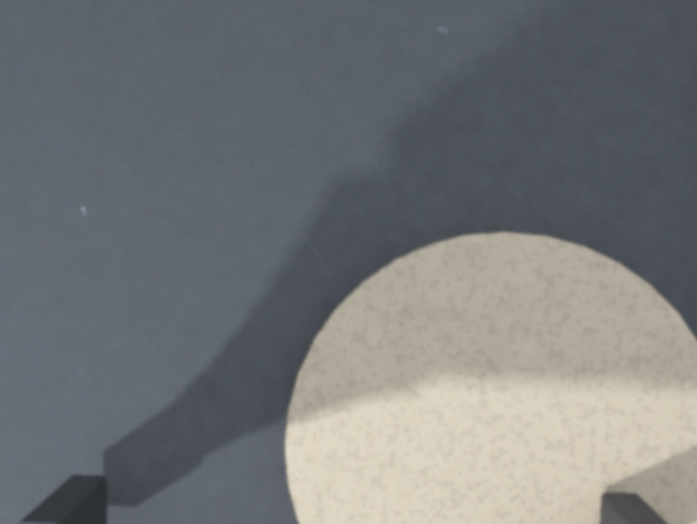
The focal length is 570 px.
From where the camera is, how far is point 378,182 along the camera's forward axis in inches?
5.03

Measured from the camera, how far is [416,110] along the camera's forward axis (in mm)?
126

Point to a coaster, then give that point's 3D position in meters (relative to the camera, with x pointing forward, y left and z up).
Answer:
(497, 425), at (0.127, -0.033, -0.036)

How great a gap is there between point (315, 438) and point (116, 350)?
5.0 cm

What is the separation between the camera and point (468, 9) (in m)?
0.125

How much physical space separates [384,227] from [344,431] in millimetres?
46

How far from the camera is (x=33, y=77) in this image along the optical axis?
5.04 inches

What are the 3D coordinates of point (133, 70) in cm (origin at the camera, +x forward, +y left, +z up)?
(12.7, 4.8, 4.3)

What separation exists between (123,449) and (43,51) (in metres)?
0.093

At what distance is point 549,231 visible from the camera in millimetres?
128

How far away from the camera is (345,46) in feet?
0.413

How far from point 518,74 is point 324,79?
4.3 cm

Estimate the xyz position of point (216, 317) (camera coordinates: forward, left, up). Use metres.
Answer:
(0.131, 0.030, -0.013)

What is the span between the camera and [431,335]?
0.413ft

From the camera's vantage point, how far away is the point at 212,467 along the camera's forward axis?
13.3 centimetres
